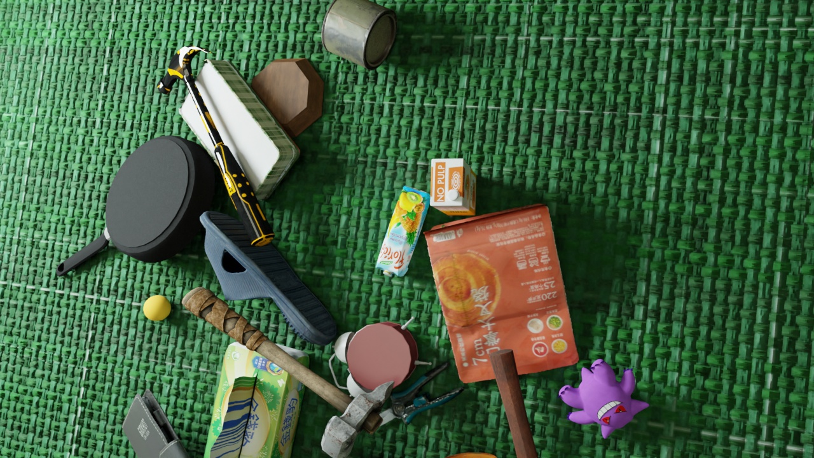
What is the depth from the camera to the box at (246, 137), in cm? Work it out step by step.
Edge pixels: (196, 77), (279, 183)
Physical size across the view ≈ 20.5 cm
Size in the image = √((279 − 196)² + (183 − 77)²) = 135 px
Focal length ≈ 580 px
Depth = focal length × physical size / size in the image = 580 × 20.5 / 135 = 88.1 cm
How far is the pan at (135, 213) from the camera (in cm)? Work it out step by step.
Edge pixels: (56, 273), (203, 150)
Physical size across the view ≈ 30.5 cm
Size in the image = √((203 − 56)² + (273 − 150)²) = 192 px
Depth = focal length × physical size / size in the image = 580 × 30.5 / 192 = 92.1 cm
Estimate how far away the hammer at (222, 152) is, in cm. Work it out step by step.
Edge pixels: (181, 47), (256, 247)
Physical size across the view ≈ 31.2 cm
Size in the image = √((256 − 181)² + (247 − 47)²) = 214 px
Depth = focal length × physical size / size in the image = 580 × 31.2 / 214 = 84.6 cm
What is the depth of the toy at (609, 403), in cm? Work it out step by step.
Edge pixels: (567, 418), (633, 373)
Physical size across the view ≈ 10.0 cm
Size in the image = √((633 − 567)² + (418 − 373)²) = 80 px
Depth = focal length × physical size / size in the image = 580 × 10.0 / 80 = 72.5 cm
